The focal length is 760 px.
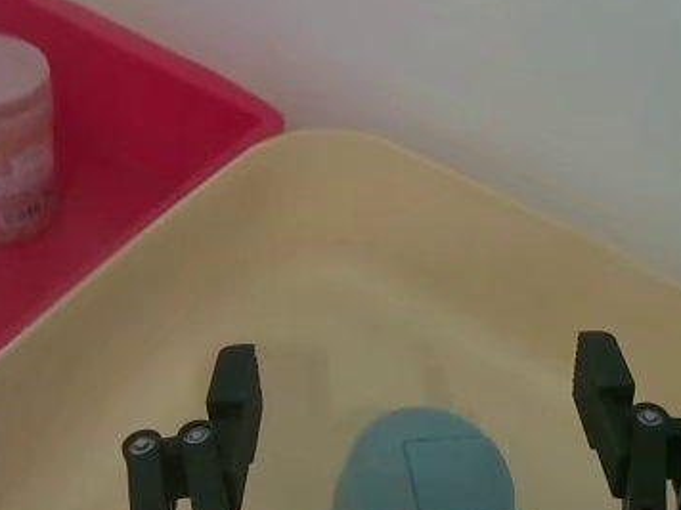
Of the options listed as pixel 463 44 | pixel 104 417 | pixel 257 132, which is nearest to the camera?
pixel 104 417

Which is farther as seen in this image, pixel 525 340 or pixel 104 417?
pixel 525 340

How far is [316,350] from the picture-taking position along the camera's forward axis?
34.0 centimetres

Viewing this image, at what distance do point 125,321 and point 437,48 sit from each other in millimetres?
198

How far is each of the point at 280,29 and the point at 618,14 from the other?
178 millimetres

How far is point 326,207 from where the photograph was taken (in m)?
0.35

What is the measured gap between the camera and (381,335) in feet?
1.16

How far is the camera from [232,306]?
13.44 inches

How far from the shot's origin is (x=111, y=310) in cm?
26.5

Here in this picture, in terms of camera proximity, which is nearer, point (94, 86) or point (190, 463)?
point (190, 463)

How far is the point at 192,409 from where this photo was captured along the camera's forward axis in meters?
0.31

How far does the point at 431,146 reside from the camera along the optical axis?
1.321 ft

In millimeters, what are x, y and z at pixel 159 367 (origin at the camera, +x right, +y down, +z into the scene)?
(-72, 45, 311)

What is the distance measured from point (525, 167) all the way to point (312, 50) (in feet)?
0.42

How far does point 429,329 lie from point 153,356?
12.7cm

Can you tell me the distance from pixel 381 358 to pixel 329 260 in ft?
0.18

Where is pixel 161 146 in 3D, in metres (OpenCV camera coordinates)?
(-0.087, -0.054, 0.373)

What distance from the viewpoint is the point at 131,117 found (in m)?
0.37

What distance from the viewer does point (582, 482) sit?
1.046ft

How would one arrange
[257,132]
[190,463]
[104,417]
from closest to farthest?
[190,463] < [104,417] < [257,132]

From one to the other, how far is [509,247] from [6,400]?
203 mm

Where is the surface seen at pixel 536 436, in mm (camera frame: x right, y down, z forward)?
(86, 79, 330)
